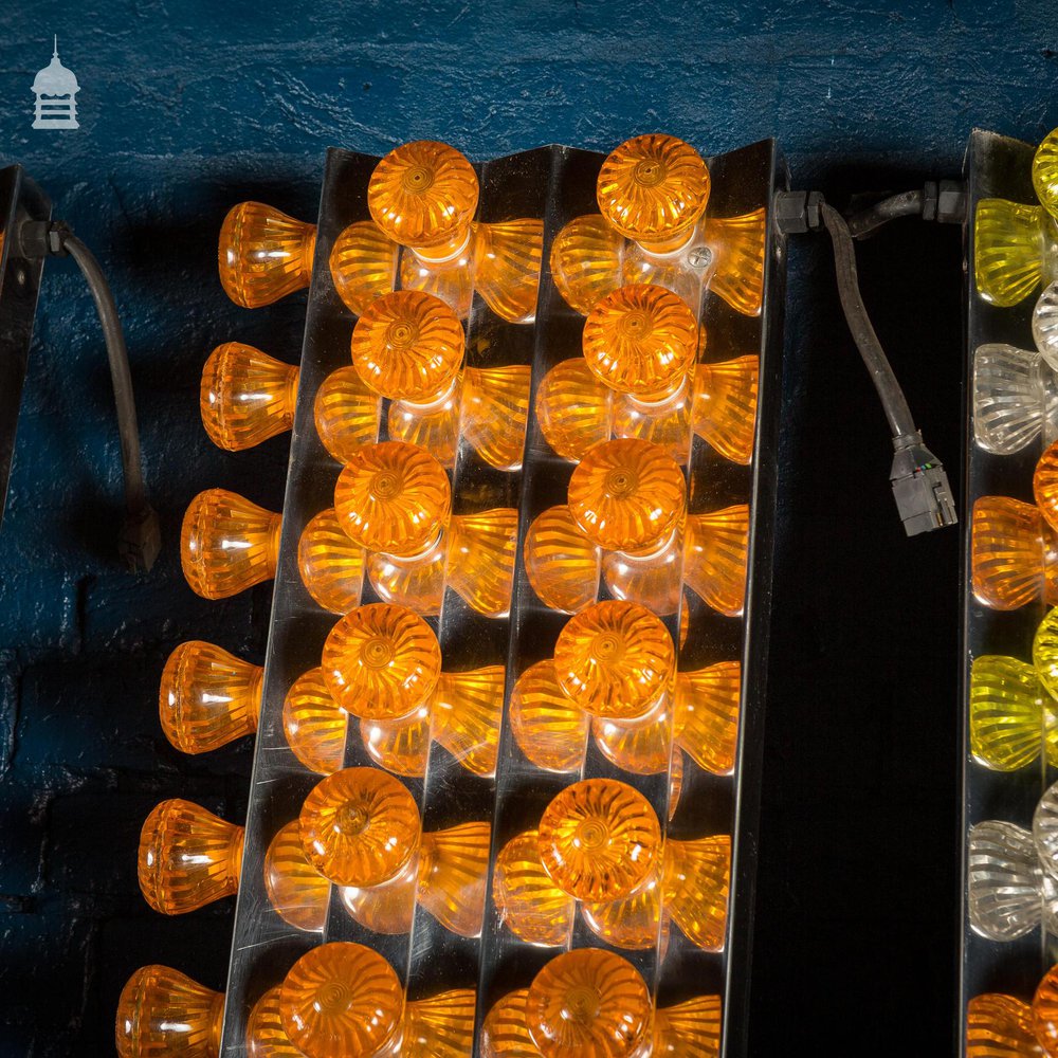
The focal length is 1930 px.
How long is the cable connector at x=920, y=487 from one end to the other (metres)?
0.052

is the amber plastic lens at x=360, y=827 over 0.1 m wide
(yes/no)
no

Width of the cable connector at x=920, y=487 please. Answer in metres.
0.029

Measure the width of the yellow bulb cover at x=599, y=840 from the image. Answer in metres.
0.060

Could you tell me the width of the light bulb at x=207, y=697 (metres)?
0.059

